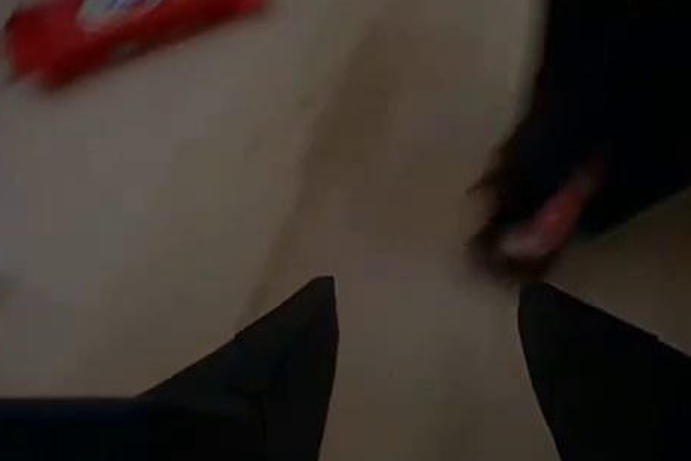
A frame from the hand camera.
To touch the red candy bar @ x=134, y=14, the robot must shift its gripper 10.3cm left, 6.6cm up and 9.2cm forward.
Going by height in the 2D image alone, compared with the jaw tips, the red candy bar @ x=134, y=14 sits higher.
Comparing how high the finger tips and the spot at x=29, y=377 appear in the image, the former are higher.
